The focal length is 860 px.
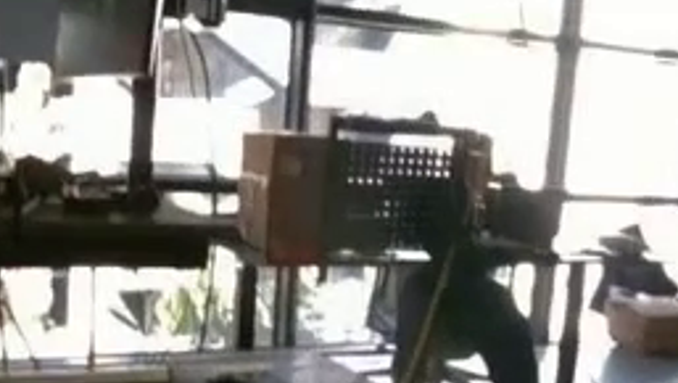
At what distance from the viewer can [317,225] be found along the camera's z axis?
254.6 cm

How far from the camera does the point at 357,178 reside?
2611 millimetres

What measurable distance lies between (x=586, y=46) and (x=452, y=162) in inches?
81.56

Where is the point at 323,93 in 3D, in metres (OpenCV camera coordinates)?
(-0.081, -0.438, 3.991)

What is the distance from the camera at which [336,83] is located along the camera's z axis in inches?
158.05

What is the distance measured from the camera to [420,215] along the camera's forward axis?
107.67 inches

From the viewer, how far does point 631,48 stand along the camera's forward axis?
470.9 centimetres

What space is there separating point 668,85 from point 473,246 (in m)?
2.50

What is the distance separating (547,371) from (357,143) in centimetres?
147.9

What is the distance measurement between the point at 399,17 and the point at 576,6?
0.99 meters

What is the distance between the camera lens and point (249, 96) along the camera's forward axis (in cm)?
378.1

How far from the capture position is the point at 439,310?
9.323 feet

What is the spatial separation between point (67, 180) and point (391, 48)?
2.94 meters

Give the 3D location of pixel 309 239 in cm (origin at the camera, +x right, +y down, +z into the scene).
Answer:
(-9.0, 14.4, 254.9)

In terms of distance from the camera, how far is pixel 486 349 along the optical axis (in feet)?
10.55

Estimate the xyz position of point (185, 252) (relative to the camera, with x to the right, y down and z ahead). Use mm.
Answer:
(-210, 84, 1156)

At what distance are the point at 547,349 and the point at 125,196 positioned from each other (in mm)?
2596

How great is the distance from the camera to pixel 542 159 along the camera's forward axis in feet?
14.76
